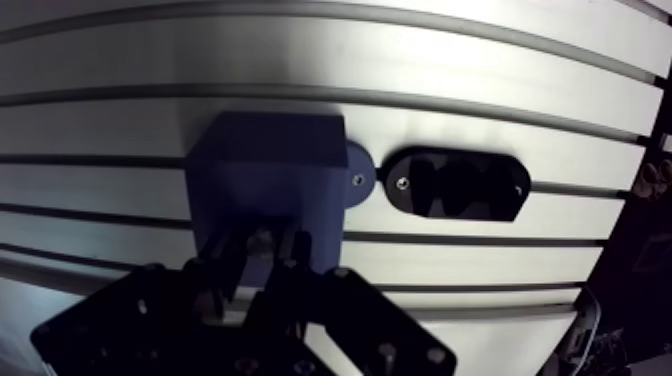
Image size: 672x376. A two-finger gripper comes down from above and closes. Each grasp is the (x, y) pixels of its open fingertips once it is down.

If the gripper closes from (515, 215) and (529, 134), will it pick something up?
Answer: No

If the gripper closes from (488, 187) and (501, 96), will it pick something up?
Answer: No

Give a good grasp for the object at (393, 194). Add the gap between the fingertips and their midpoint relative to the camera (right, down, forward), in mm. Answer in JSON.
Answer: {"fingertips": [[450, 127], [454, 225]], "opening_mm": 72, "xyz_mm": [77, -12, 236]}

